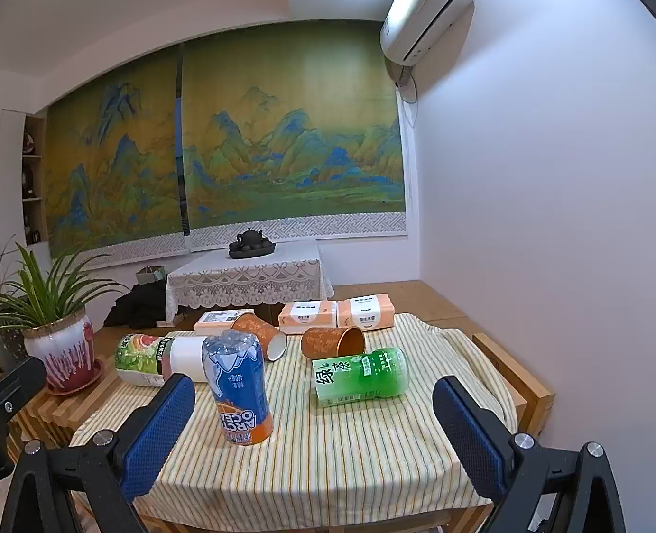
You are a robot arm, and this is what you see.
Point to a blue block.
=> I can't see the blue block here.
Let me know the depth of the green-and-white bottle seen at (155, 358).
=> 34.8 cm
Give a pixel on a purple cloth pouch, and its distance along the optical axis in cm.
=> I can't see the purple cloth pouch here.
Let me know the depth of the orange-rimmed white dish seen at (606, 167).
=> I can't find the orange-rimmed white dish in this picture.
